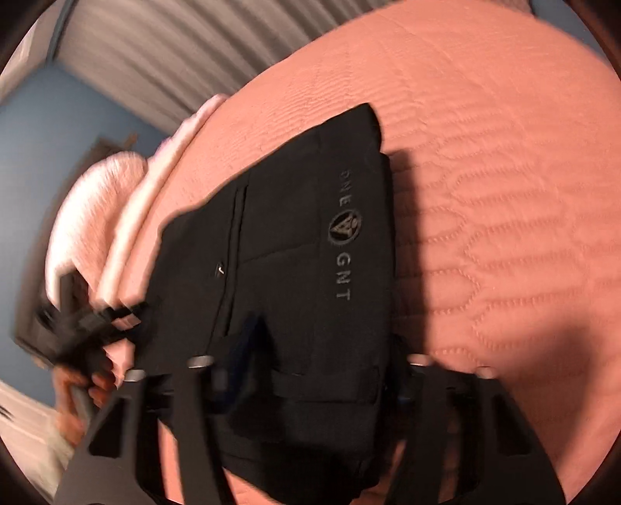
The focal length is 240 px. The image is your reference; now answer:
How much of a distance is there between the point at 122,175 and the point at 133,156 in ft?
0.439

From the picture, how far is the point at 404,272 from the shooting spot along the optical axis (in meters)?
0.113

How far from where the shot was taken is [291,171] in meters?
0.157

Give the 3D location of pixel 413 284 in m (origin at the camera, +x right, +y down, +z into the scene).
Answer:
(0.049, 0.016, 0.108)

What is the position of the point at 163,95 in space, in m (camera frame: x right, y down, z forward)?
(-1.070, -1.107, 1.178)

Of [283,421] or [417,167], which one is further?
[417,167]

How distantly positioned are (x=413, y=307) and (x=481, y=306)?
0.109 ft

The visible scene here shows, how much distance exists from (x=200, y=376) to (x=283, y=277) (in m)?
0.072

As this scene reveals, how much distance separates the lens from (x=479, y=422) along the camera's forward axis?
0.141 feet

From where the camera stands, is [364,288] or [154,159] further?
[154,159]

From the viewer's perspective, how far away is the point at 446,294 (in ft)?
0.316

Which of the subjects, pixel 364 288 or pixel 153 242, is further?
pixel 153 242

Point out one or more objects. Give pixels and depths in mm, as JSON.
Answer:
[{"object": "pants", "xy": [303, 241], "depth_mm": 128}]

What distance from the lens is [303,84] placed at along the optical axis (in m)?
0.348

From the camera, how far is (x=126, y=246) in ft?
1.789

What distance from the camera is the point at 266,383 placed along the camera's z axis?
0.334 ft

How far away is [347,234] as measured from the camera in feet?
0.353

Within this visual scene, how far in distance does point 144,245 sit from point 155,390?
55.8 cm
